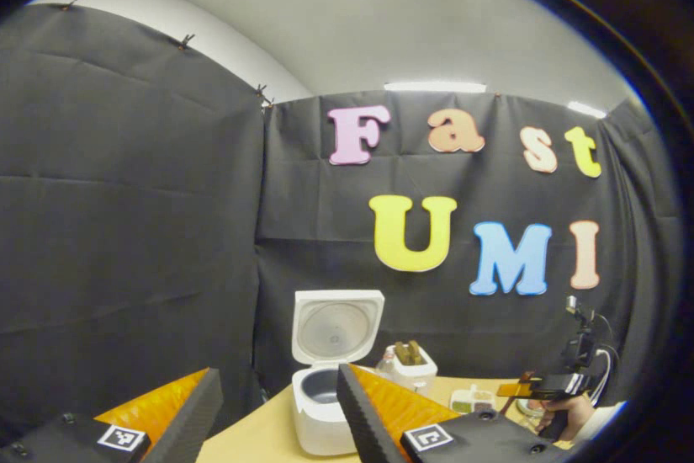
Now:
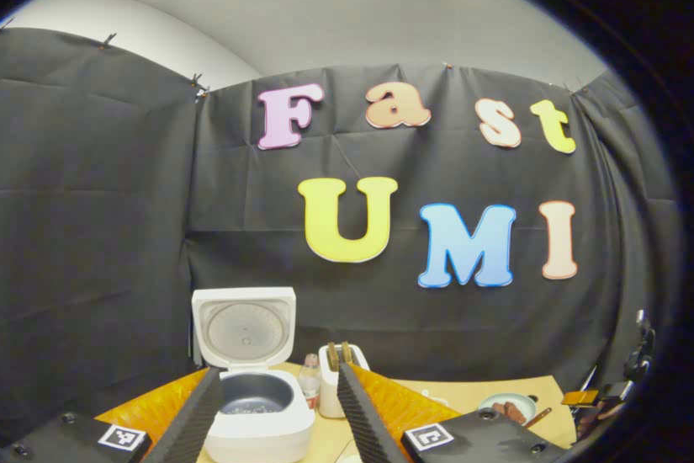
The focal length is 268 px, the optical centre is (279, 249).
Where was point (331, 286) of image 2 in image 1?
[396, 292]
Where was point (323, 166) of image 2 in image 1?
[391, 184]
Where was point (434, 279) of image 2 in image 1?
[483, 288]
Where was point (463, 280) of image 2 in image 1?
[506, 289]
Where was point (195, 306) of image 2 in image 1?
[298, 305]
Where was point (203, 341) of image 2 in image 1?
[297, 339]
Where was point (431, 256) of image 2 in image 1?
[482, 267]
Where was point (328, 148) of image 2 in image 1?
[395, 167]
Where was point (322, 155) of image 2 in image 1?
[390, 173]
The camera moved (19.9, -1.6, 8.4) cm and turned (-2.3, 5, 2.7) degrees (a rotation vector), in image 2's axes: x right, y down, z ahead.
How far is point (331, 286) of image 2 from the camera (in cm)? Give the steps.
Match in image 1: (396, 292)
Lens distortion: too large to triangulate
Depth ≈ 96.6 cm
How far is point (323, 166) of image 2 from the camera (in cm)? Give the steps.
Match in image 1: (391, 184)
Lens distortion: too large to triangulate
Depth ≈ 97.4 cm
